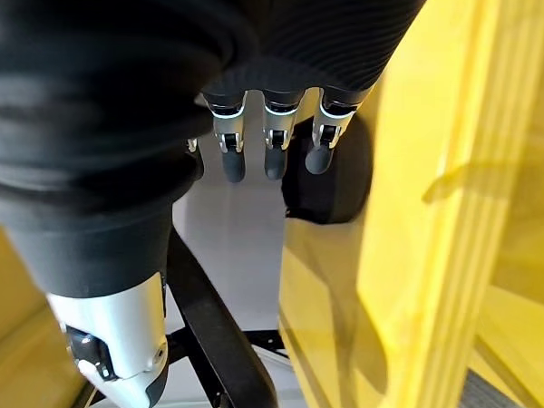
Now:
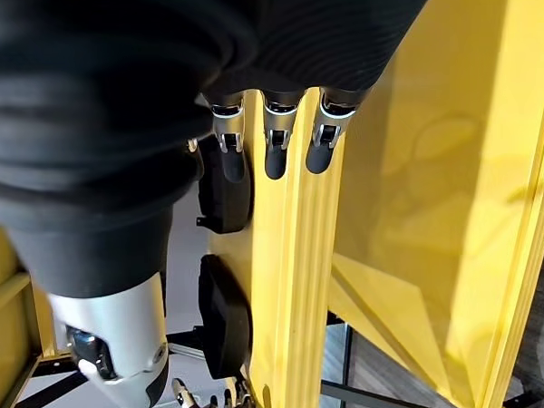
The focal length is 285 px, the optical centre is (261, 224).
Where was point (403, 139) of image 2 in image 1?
[537, 127]
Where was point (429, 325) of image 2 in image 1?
out of view
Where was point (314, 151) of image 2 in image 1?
on the gripper
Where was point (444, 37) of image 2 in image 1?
out of view
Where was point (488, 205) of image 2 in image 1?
out of view
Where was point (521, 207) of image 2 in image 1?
out of view
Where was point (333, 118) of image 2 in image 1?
on the gripper
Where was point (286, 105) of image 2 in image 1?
on the gripper
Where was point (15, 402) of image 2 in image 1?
hidden
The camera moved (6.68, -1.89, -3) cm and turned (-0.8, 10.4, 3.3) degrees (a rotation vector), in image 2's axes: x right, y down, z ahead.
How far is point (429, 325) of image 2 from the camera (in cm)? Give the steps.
In image 1: out of view, so can't triangulate
Depth ≈ 51.1 cm
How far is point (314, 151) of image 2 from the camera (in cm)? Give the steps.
In image 1: it moves with the camera, so can't triangulate
Depth ≈ 14.8 cm
